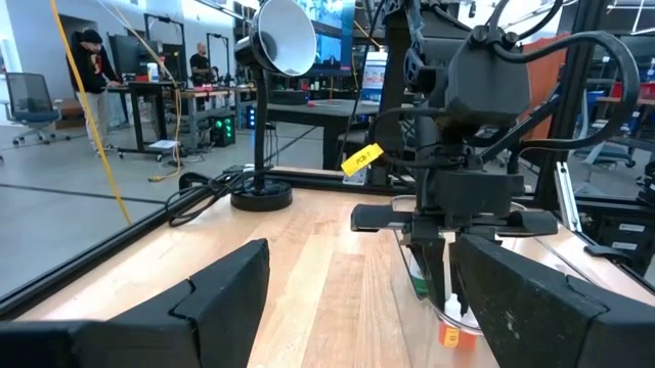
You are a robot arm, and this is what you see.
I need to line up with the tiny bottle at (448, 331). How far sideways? right by 106 mm
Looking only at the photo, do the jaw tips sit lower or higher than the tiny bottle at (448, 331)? higher
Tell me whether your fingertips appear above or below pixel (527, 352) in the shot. above
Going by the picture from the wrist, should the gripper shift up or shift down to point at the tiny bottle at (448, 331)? down
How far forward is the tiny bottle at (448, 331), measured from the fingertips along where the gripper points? approx. 161 mm
